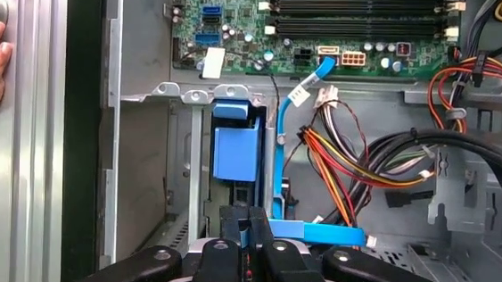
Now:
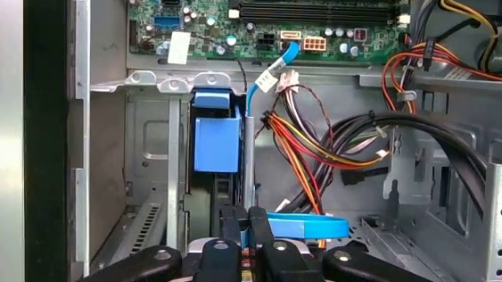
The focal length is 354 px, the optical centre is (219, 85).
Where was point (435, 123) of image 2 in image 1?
[482, 142]
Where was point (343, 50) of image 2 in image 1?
[385, 65]
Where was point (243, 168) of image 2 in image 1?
[262, 177]
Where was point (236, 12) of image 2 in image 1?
[272, 28]
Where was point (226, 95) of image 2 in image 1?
[244, 107]
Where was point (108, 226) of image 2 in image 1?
[145, 230]
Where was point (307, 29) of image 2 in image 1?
[346, 44]
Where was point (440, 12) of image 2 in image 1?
[496, 24]
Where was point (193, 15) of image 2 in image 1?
[231, 32]
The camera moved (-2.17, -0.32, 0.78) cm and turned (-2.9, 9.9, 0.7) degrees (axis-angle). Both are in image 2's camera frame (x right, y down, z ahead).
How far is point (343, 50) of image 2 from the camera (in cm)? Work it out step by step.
Same point in image 1: (385, 65)
Lens distortion: small
Corrected for the turn = (385, 65) rotated by (2.9, -9.9, -0.7) degrees = (315, 47)
Shift in x = 315 - 343 = -28 px
Pixels from centre = 315 - 219 = 96 px
Depth = (focal length * move right - pixels from centre * move ahead) / shift = (354 * (-2.17) - 96 * 0.78) / (-28) = (-768.18 - 74.88) / (-28) = -843.06 / (-28) = 30.1 cm
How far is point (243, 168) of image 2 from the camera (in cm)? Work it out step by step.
Same point in image 1: (262, 177)
Lens distortion: small
Corrected for the turn = (262, 177) rotated by (2.9, -9.9, -0.7) degrees = (201, 157)
Shift in x = 201 - 243 = -42 px
Pixels from centre = 201 - 219 = -18 px
Depth = (focal length * move right - pixels from centre * move ahead) / shift = (354 * (-2.17) - (-18) * 0.78) / (-42) = (-768.18 - (-14.04)) / (-42) = -754.14 / (-42) = 18.0 cm
